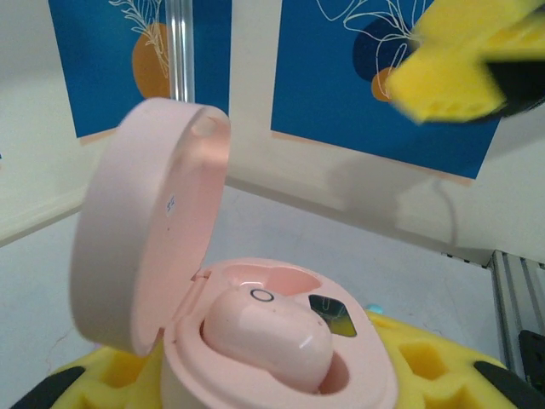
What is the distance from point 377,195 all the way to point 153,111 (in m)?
0.681

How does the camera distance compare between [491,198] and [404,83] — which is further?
[491,198]

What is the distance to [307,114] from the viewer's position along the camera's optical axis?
698 millimetres

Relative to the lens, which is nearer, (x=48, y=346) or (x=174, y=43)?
(x=48, y=346)

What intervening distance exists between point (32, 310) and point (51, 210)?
0.236 meters

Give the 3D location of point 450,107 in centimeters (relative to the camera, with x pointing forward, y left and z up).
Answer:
(17.8, -9.5, 5.1)

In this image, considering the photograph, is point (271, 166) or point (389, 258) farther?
point (271, 166)

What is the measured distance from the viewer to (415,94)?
0.174 metres

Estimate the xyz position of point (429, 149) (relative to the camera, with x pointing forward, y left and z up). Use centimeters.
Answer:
(61.6, -28.9, 9.8)

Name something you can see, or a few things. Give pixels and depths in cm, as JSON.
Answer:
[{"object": "open pink charging case", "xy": [128, 230], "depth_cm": 4.9}]

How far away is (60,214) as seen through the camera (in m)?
0.613

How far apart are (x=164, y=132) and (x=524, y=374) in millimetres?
520

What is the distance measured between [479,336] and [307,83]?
0.520 metres

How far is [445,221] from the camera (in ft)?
2.145

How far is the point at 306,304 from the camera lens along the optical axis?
0.244 ft

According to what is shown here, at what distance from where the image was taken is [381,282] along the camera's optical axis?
52.3 cm

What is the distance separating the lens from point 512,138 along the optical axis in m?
0.551

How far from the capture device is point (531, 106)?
183 mm
